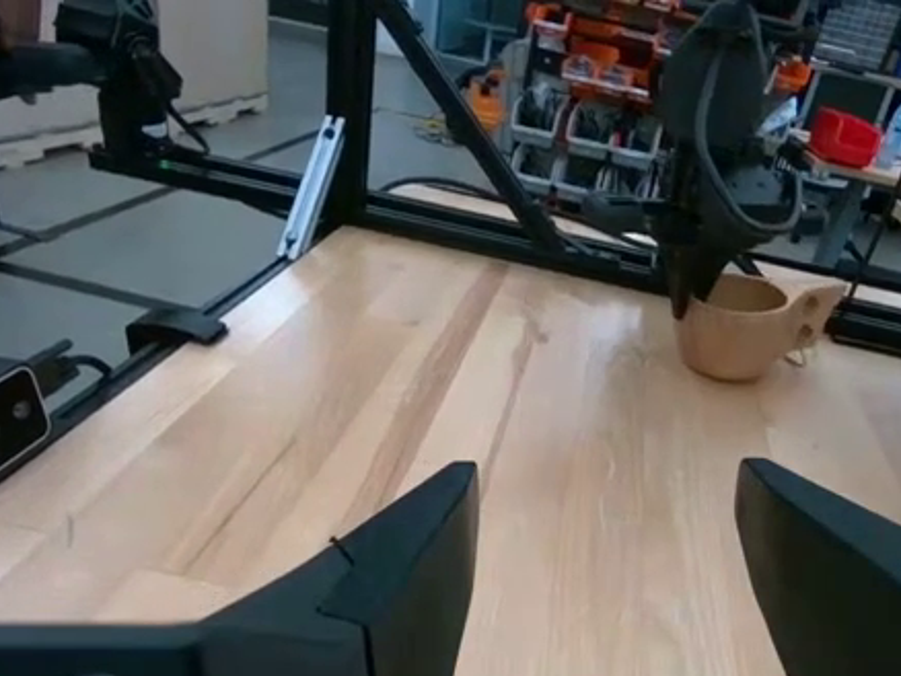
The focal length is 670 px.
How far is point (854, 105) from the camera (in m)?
3.464
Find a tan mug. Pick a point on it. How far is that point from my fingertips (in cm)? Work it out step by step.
Where the fingertips would meet: pixel (606, 487), depth ≈ 10.9 cm
Tan mug: pixel (760, 319), depth ≈ 53.3 cm
Ahead = object depth − fingertip depth = 53.3 − 10.9 = 42.4 cm
Right of the fingertips ≈ 16.4 cm
Down from the fingertips ≈ -6.2 cm
Straight-line distance = √(ahead² + right² + down²) = √(42.4² + 16.4² + (-6.2)²) = 45.9 cm
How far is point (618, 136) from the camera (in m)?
2.198
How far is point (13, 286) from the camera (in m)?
2.021
